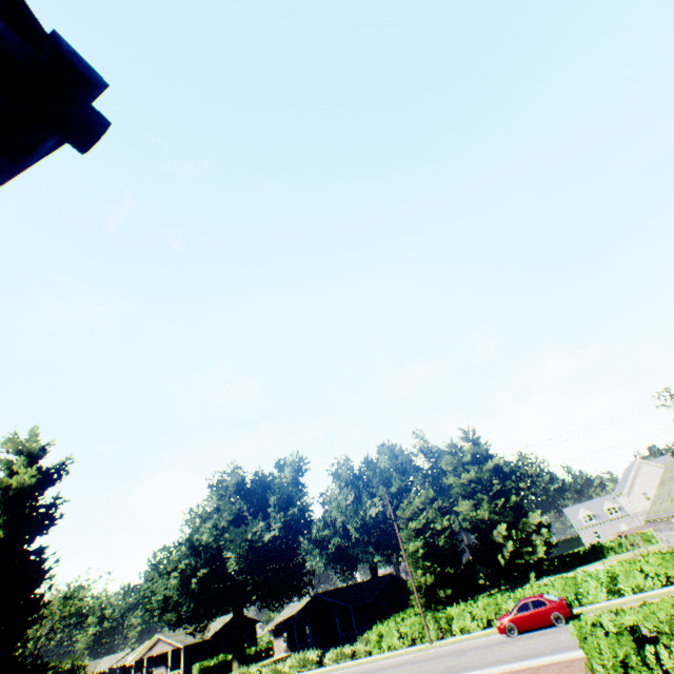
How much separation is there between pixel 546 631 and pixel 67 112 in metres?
30.9

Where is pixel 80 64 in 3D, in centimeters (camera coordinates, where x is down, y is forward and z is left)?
(-136, 169, 128)

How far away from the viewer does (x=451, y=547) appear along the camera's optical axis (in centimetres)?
5128

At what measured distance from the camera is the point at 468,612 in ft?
90.8

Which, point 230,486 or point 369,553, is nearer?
point 230,486

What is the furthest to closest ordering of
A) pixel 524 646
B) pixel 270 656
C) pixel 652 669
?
pixel 270 656 > pixel 524 646 > pixel 652 669

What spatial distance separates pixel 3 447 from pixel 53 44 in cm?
2614

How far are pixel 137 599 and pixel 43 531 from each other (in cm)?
3756

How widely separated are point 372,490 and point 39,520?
180 feet

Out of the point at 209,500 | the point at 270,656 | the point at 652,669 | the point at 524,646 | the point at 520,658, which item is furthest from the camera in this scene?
the point at 270,656

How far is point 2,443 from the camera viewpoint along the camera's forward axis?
19312mm

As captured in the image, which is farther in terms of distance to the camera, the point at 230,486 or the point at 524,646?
the point at 230,486

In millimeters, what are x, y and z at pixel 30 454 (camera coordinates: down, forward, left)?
(6560, 18828, 17151)

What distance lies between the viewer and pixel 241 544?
3641 cm

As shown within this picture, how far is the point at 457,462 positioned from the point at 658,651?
173 feet

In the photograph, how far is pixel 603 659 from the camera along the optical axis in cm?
1166

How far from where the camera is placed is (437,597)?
37.2 m

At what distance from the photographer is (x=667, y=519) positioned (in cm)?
3000

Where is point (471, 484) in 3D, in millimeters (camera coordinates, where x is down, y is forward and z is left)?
(26261, 59812, -23832)

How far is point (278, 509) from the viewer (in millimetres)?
44094

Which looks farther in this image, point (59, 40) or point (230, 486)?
point (230, 486)

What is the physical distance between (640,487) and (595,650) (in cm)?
7103

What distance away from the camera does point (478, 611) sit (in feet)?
87.6
